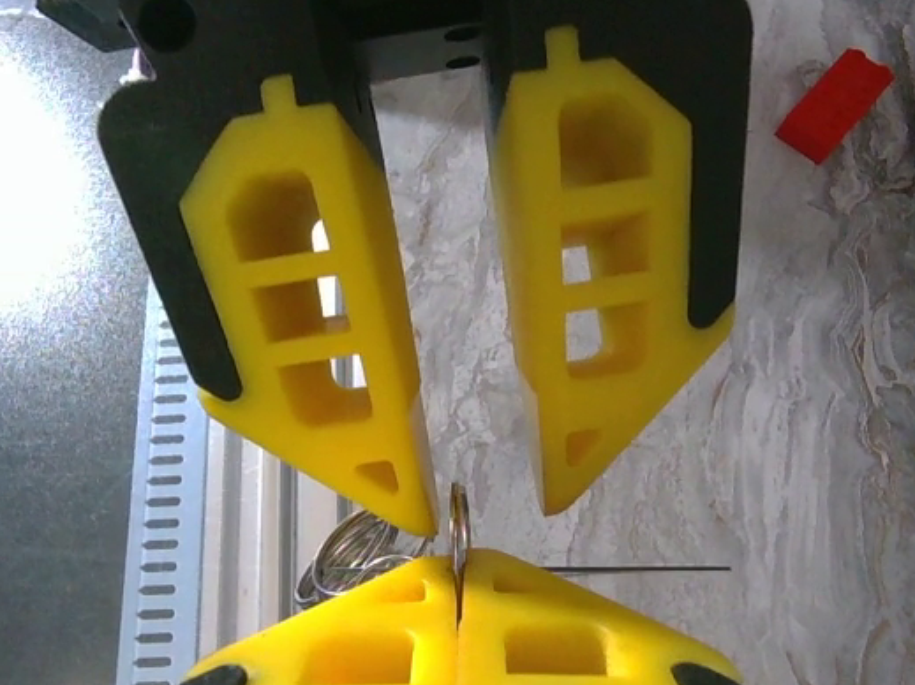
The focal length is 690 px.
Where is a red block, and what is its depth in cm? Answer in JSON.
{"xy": [854, 85], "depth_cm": 39.0}
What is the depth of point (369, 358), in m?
0.09
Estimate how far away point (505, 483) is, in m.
0.35
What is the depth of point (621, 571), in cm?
33.6
